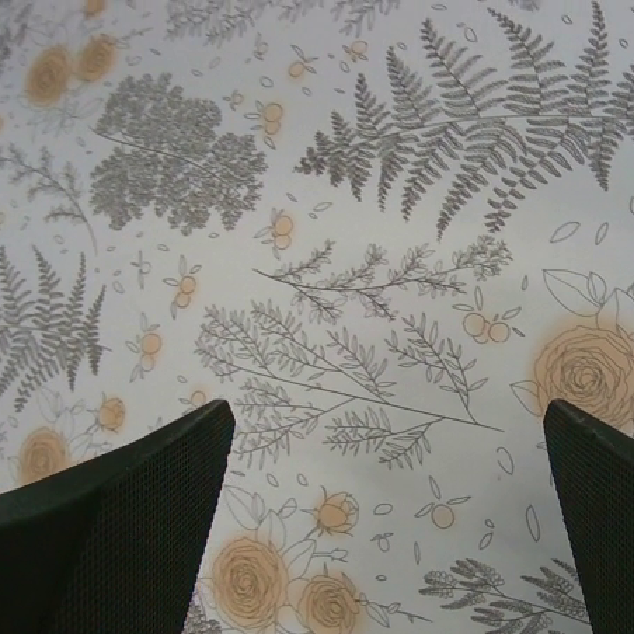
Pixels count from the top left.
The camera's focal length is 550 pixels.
Forward gap along the tool axis between gripper tips and the fabric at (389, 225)? I need it in mm. No need to be exact. Tell me briefly.
The fabric is 112 mm ahead.
gripper axis vs the fabric: inside 50 mm?
yes
